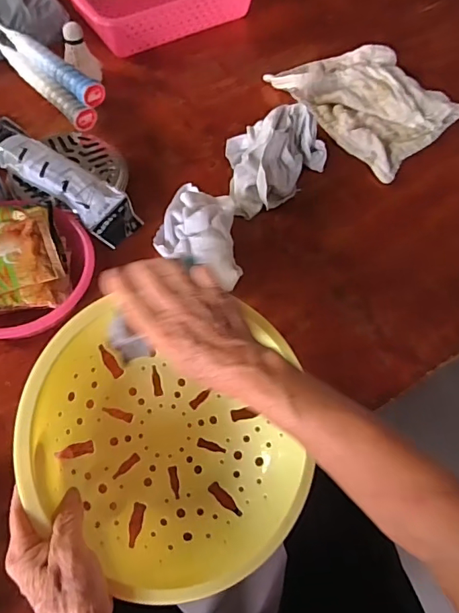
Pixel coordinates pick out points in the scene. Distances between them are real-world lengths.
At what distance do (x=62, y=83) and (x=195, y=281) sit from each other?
1.264ft

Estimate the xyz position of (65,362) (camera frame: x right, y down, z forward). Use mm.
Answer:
(-144, 49, 412)

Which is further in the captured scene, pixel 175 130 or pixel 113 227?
pixel 175 130

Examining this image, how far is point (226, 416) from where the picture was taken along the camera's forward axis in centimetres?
47.7

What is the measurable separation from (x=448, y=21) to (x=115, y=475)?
0.91 m

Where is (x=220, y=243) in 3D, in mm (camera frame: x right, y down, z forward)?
(-10, -72, 548)

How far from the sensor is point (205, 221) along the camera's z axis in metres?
0.55

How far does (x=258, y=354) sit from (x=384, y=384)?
8.34 inches

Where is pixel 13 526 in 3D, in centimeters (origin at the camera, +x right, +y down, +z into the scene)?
(-15.9, 16.2, 34.3)

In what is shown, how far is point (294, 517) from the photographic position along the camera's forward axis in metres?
0.41

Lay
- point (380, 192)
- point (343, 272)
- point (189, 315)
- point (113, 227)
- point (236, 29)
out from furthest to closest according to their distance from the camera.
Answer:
point (236, 29) > point (380, 192) > point (343, 272) > point (113, 227) > point (189, 315)

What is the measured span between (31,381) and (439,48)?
838mm

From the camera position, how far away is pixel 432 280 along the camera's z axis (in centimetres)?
57.7

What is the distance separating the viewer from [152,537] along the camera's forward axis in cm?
41.5

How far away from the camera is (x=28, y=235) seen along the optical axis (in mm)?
500

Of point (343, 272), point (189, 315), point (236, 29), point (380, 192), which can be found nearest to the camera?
point (189, 315)

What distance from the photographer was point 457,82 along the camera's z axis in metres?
0.77

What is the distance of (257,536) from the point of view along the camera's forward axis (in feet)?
1.34

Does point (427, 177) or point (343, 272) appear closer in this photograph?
point (343, 272)

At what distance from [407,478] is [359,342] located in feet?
0.81

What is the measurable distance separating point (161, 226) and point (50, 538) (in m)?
0.37

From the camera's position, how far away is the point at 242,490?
1.470 feet

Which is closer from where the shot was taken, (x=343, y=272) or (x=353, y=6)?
(x=343, y=272)
